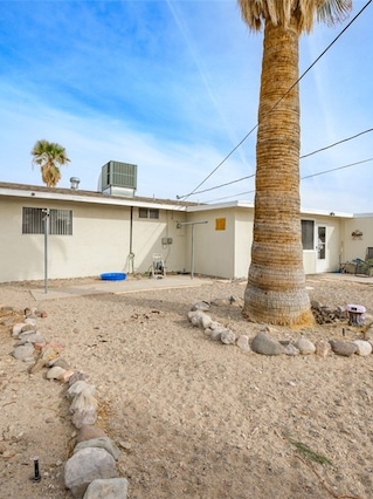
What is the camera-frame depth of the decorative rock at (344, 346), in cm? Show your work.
Edge pixels: (328, 342), (356, 349)
Real span parallel to the image plane ≈ 39.2 cm
Apparent span = √((356 - 328)² + (349 - 342)²) = 29 px
Focal length ≈ 300 px
Distance = focal length × real span / apparent span = 300 × 39.2 / 29 = 405.5 cm
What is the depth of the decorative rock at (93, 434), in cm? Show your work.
Edge pixels: (75, 440), (106, 434)
Real span parallel to the image plane ≈ 23.2 cm
Apparent span = √((106 - 75)² + (440 - 434)²) = 32 px
Distance = focal length × real span / apparent span = 300 × 23.2 / 32 = 217.5 cm
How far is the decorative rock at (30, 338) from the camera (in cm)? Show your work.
Edge pixels: (17, 341), (42, 336)
Real span parallel to the image plane ≈ 36.9 cm
Apparent span = √((42 - 17)² + (341 - 336)²) = 25 px
Distance = focal length × real span / apparent span = 300 × 36.9 / 25 = 442.8 cm
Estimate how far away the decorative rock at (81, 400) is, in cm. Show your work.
Edge pixels: (71, 403), (98, 402)
Real span parallel to the image plane ≈ 23.6 cm
Apparent span = √((98 - 71)² + (403 - 402)²) = 27 px
Distance = focal length × real span / apparent span = 300 × 23.6 / 27 = 262.2 cm
